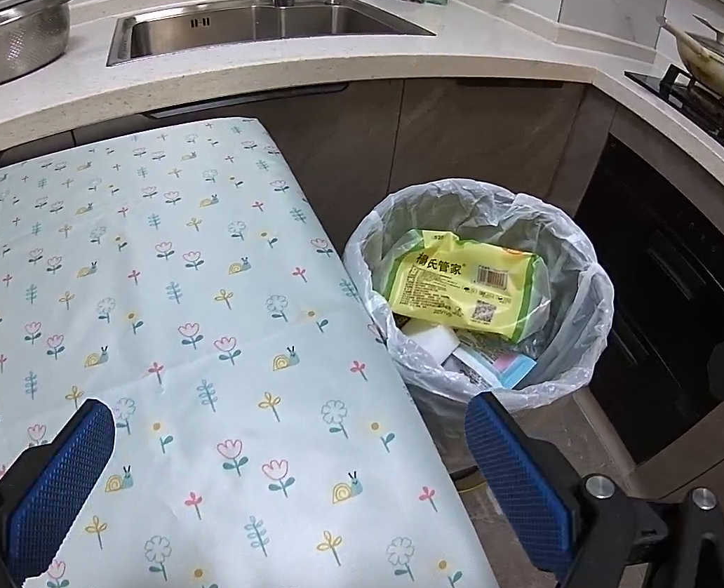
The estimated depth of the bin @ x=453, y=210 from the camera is 45.9 centimetres.
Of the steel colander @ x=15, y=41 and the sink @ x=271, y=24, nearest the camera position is the steel colander.
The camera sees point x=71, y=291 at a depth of 30.2 centimetres.
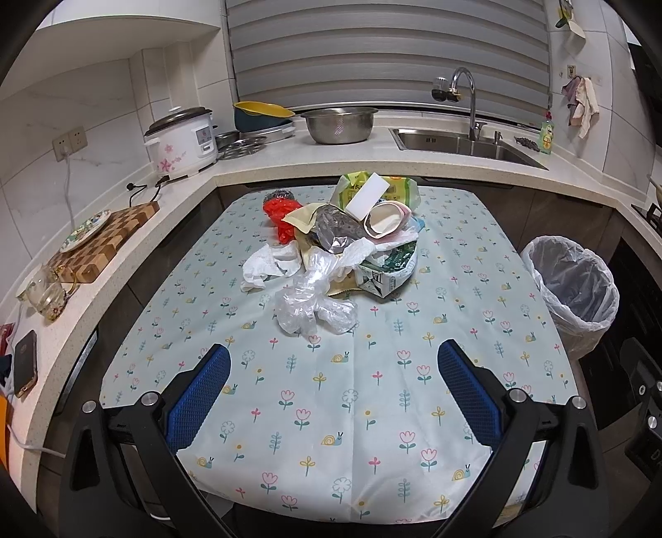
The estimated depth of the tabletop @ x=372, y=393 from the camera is 24.4 centimetres.
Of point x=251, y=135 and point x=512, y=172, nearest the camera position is point x=512, y=172.
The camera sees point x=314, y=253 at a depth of 32.4 centimetres.
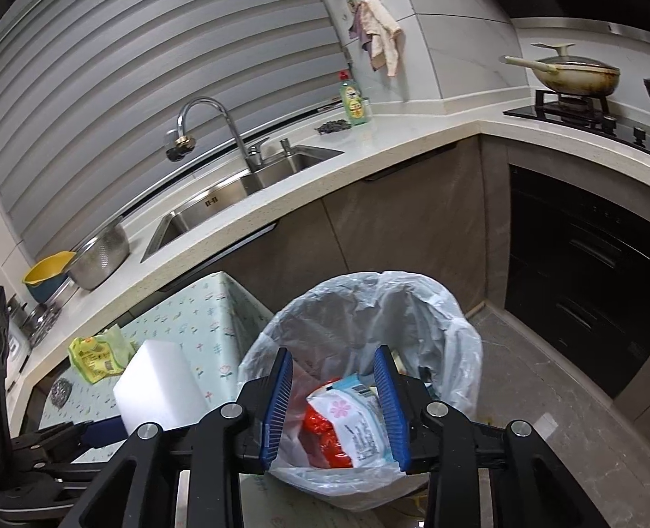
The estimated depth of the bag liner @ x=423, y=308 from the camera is 30.6 centimetres.
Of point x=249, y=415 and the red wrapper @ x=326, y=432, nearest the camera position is point x=249, y=415.
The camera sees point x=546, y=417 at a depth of 62.9 centimetres.
